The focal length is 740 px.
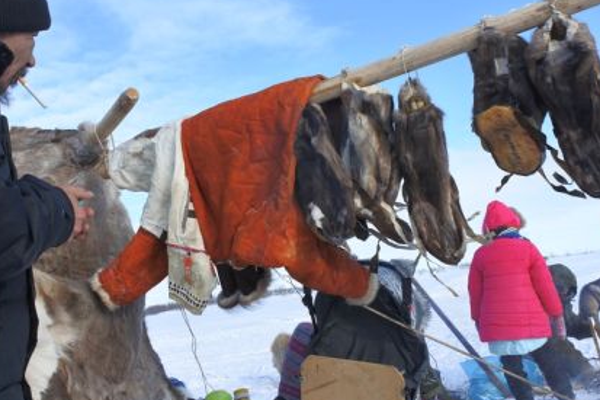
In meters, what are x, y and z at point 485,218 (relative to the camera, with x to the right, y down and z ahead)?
(1.78, 0.18, 7.22)

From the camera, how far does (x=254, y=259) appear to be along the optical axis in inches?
144

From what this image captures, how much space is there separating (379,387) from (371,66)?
164cm

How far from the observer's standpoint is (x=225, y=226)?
12.6 ft

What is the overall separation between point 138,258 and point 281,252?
1145mm

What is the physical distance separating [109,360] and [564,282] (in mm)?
6331

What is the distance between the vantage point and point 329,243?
12.5 ft

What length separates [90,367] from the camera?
14.4 feet

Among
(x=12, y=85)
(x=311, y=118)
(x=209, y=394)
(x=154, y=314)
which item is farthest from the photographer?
(x=154, y=314)

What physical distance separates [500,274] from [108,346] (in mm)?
3719

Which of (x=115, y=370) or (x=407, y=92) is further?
(x=115, y=370)

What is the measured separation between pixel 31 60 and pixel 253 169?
5.79ft

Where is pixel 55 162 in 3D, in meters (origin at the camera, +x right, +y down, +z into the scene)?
(-1.66, -0.26, 4.95)

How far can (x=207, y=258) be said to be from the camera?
4041mm

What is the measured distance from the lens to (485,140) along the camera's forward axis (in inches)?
128

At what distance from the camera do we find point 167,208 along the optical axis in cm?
419

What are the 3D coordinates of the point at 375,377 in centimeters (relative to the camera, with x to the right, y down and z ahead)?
(39, 92, 390)

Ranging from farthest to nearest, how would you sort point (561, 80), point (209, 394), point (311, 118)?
point (209, 394) → point (311, 118) → point (561, 80)

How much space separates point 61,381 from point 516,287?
411 cm

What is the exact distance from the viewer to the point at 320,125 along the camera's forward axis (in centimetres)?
359

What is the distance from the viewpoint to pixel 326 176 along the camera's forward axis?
3514 mm

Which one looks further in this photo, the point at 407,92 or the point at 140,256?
the point at 140,256
